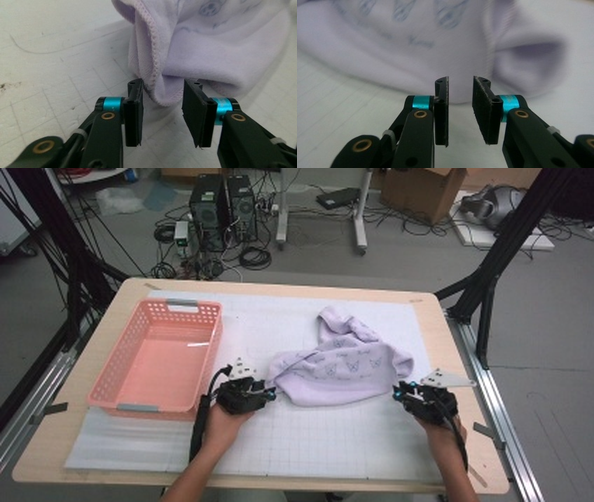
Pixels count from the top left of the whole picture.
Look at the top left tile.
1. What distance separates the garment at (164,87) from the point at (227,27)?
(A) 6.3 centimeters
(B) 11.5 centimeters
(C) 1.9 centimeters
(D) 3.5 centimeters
(B) 11.5 centimeters
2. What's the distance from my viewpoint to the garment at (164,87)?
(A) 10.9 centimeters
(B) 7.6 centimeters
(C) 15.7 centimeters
(A) 10.9 centimeters
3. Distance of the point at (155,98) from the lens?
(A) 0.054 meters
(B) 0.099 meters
(B) 0.099 meters
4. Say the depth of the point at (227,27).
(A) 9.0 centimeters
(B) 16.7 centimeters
(B) 16.7 centimeters
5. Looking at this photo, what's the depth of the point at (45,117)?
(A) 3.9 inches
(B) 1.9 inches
(A) 3.9 inches
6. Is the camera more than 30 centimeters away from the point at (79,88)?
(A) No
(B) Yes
(A) No
